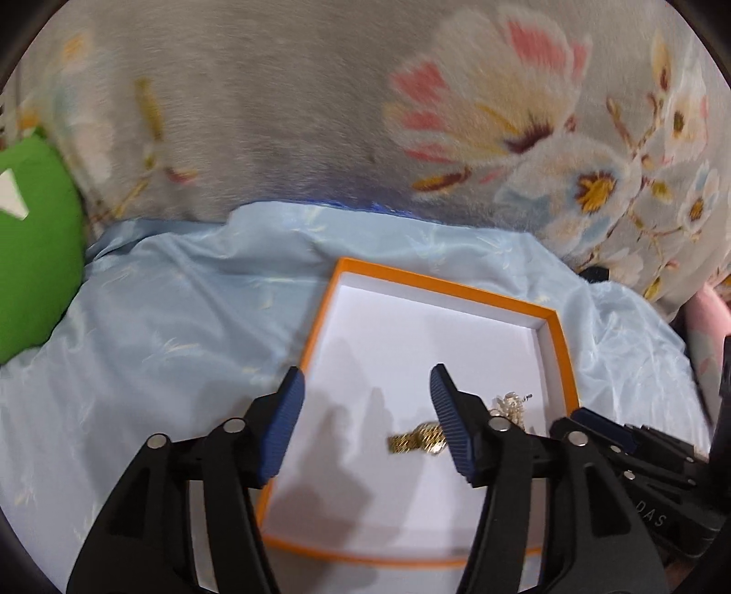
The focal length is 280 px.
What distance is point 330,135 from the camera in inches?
8.35

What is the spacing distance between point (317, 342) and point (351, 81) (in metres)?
0.200

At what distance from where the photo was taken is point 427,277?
22.5cm

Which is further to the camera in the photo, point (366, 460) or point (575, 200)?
point (575, 200)

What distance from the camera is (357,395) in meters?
0.181

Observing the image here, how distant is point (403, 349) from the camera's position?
214 millimetres

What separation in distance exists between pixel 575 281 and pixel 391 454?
270 millimetres

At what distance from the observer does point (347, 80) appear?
17.2 cm

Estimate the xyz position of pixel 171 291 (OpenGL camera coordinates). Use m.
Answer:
(-0.168, 0.005, -0.201)

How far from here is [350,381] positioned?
187 millimetres

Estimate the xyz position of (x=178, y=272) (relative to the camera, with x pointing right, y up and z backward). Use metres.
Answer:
(-0.167, 0.022, -0.211)

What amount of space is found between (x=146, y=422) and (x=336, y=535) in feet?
0.451

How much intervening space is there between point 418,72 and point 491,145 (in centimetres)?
9.6

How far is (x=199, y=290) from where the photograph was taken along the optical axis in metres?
0.203

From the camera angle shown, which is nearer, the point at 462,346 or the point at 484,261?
the point at 462,346

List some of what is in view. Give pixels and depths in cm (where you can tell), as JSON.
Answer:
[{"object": "gold watch", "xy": [417, 441], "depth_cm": 16.7}, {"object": "green cushion", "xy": [32, 247]}, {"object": "pearl necklace", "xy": [511, 407]}, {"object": "grey floral blanket", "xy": [320, 114], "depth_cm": 19.6}, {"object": "orange box", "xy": [450, 289], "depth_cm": 22.9}]

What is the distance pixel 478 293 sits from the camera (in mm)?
226

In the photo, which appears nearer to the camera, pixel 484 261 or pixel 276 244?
pixel 276 244
